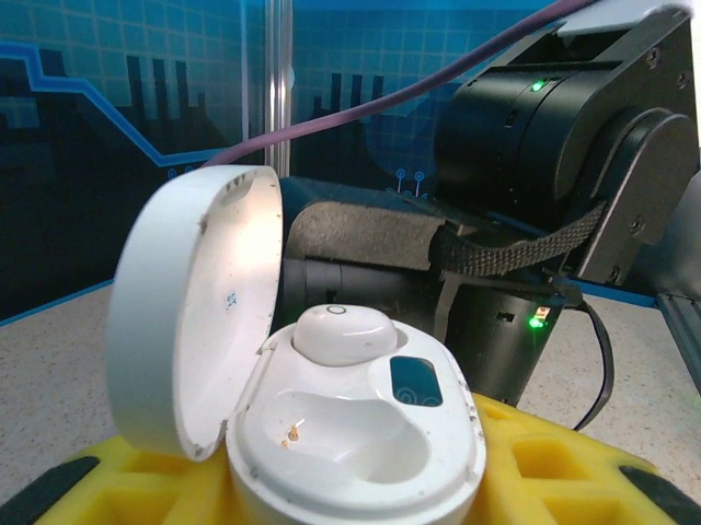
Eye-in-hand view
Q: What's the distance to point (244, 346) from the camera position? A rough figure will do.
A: 9 cm.
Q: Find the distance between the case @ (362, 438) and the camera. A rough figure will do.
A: 6 cm.
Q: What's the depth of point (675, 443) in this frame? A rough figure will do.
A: 37 cm.
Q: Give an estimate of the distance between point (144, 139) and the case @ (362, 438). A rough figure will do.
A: 68 cm.
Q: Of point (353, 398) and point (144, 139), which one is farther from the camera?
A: Point (144, 139).
